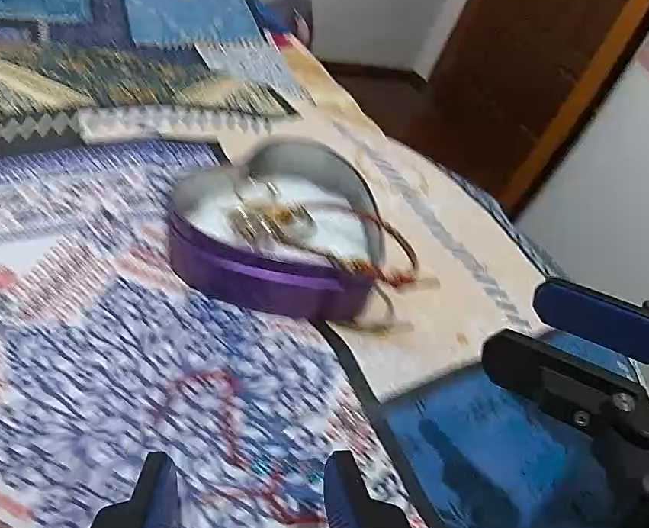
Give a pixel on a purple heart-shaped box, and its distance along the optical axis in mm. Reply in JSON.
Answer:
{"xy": [273, 272], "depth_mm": 188}

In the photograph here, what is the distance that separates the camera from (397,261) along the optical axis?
0.247 meters

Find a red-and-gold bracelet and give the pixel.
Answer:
(393,263)

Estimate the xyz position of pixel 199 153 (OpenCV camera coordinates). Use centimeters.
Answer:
(-7.2, -6.8, 27.0)

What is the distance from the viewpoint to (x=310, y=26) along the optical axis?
4.546ft

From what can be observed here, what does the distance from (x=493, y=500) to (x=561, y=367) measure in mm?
77

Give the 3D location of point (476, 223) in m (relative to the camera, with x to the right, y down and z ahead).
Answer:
(0.100, -0.029, 0.300)

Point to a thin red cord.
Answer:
[229, 447]

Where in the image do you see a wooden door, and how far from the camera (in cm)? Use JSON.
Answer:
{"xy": [556, 9], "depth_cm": 151.9}

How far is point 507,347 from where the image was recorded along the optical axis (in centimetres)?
13.3

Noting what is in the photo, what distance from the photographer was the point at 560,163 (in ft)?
3.717

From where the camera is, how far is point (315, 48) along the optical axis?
180.6 centimetres

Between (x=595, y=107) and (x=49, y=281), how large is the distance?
4.046 ft

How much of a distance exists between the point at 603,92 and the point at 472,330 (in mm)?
1090

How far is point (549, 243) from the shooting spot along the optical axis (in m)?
1.213

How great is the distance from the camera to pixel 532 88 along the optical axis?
5.625 feet

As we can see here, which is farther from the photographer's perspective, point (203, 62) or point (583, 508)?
point (203, 62)

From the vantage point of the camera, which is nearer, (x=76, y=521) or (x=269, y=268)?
(x=76, y=521)

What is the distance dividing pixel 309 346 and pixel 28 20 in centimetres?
61.2

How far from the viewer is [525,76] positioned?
172.8 cm

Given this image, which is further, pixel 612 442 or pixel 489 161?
pixel 489 161
